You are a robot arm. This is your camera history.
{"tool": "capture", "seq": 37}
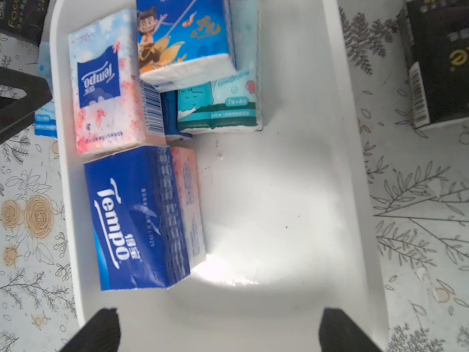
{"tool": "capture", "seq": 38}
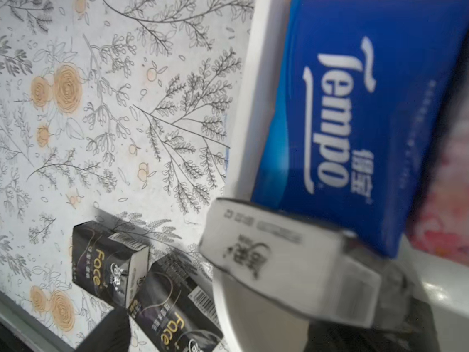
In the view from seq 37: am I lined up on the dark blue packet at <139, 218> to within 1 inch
No.
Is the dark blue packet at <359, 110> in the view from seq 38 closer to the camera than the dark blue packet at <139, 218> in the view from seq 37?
Yes.
